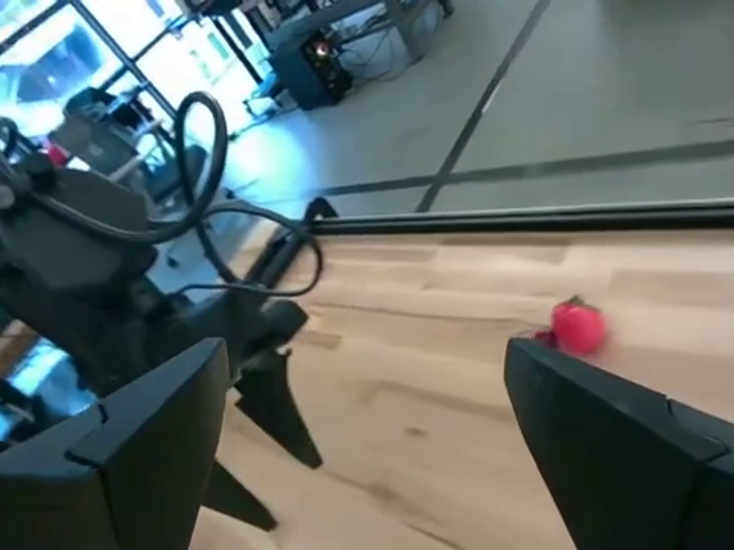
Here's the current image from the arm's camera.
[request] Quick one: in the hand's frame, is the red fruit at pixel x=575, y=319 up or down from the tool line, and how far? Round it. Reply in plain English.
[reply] In the tool frame, the vertical correction needed to align with the red fruit at pixel x=575, y=319 is 0.14 m down.
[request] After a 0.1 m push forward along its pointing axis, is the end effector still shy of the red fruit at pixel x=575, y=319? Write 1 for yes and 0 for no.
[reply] 1
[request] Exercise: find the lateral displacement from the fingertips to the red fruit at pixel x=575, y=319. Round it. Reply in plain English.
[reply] To be in line with the red fruit at pixel x=575, y=319, the fingertips should slide 0.21 m to the right.
